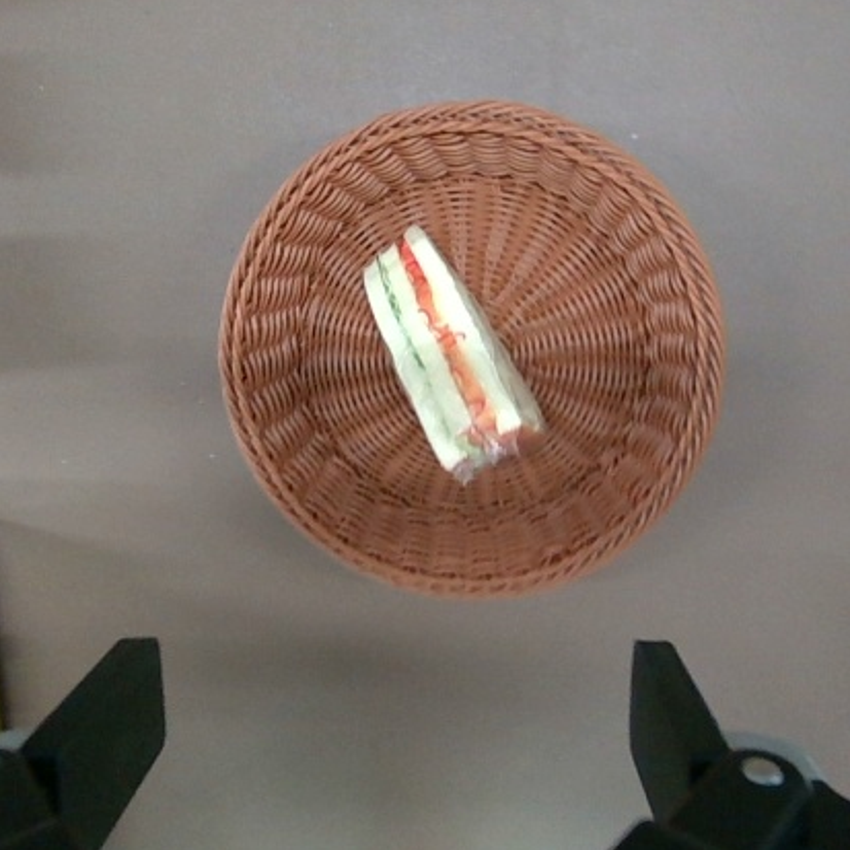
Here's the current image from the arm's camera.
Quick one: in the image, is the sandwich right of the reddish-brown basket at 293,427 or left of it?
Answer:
right
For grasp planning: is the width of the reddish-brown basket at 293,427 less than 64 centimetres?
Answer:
yes
